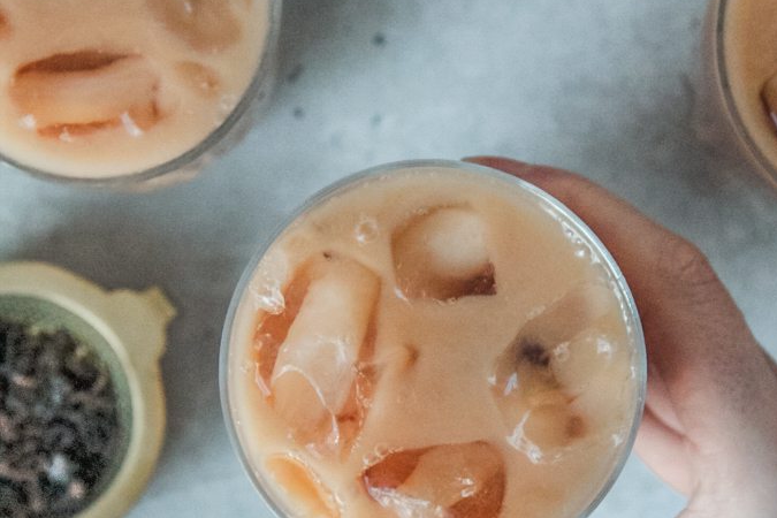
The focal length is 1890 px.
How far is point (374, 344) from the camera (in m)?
0.362
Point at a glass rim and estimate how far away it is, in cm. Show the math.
Location: (629, 319)
Endpoints: (235, 452), (629, 290)
Size in pixels = √((629 − 235)² + (452 − 290)²) = 426 px
Real size ≈ 8.2 cm
Depth = focal length × real size ÷ size in pixels = 1890 × 8.2 ÷ 426 = 36.4 cm
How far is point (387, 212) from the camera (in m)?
0.366
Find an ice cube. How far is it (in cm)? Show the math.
Location: (327, 352)
Endpoints: (312, 442), (345, 257)
Size in pixels = √((345 − 312)² + (442 − 257)²) = 188 px
Real size ≈ 3.6 cm
Depth = focal length × real size ÷ size in pixels = 1890 × 3.6 ÷ 188 = 36.2 cm
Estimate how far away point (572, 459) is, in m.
0.365
